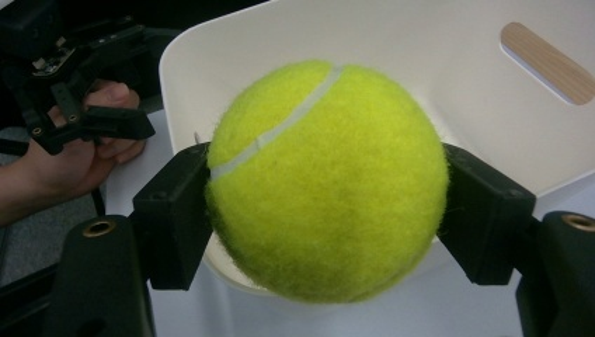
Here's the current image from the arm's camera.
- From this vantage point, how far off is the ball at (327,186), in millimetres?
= 69
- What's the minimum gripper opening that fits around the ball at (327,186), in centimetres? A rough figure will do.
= 6
